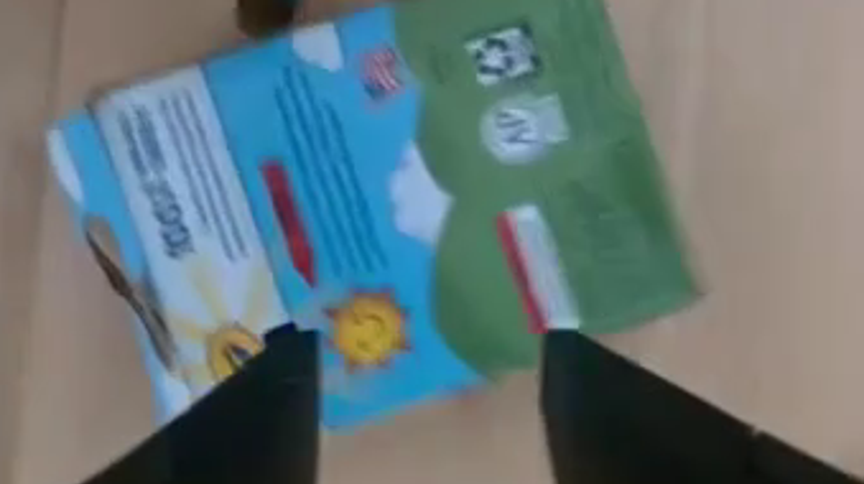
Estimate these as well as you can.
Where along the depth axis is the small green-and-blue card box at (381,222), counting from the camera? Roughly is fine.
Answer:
0.15 meters
